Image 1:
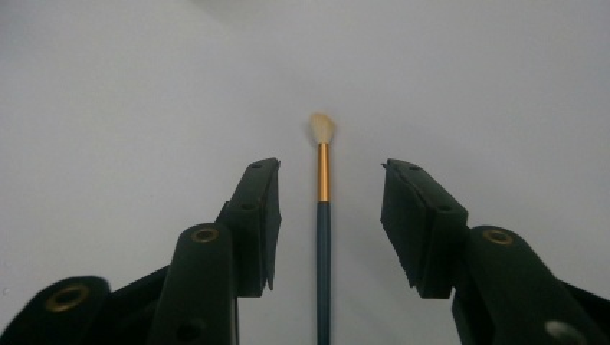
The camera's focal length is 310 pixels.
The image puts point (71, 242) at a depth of 179 mm.
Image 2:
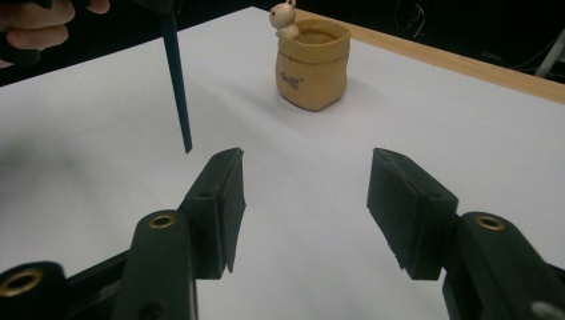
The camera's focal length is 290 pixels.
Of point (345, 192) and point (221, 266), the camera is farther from point (345, 192).
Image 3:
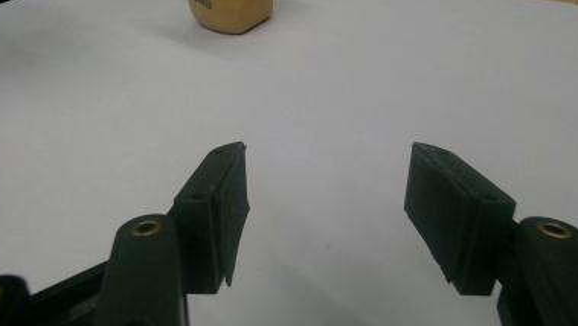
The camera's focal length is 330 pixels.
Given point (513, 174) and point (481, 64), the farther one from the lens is point (481, 64).
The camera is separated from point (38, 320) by 64 mm.
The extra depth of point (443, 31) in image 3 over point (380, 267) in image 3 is 134 mm.
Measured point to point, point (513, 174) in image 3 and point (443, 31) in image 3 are 163 mm apart.
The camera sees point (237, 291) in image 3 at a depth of 146 mm.
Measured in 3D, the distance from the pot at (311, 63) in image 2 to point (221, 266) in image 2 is 250 mm.
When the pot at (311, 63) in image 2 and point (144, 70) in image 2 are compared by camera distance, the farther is point (144, 70) in image 2.
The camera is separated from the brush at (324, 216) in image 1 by 172 mm.
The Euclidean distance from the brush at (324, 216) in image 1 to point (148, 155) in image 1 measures 116 mm.
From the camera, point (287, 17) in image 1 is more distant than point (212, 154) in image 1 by 33 mm.
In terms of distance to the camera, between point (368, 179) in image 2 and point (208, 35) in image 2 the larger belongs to point (208, 35) in image 2.
